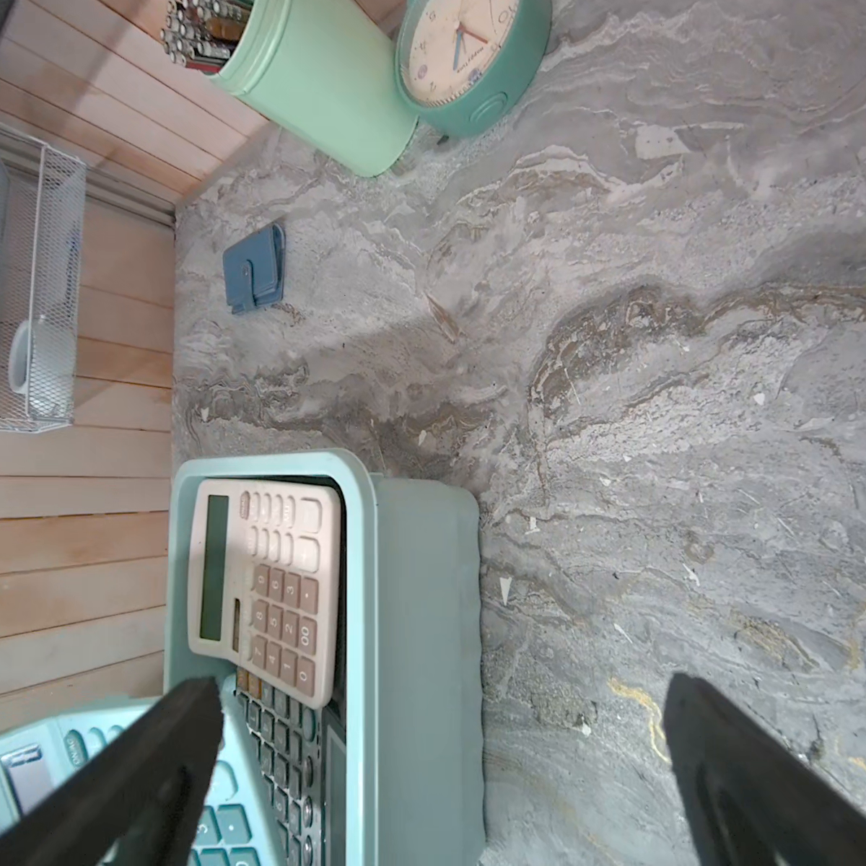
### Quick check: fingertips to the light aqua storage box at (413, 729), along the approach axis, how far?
~4.5 in

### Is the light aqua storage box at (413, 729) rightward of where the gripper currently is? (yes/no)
no

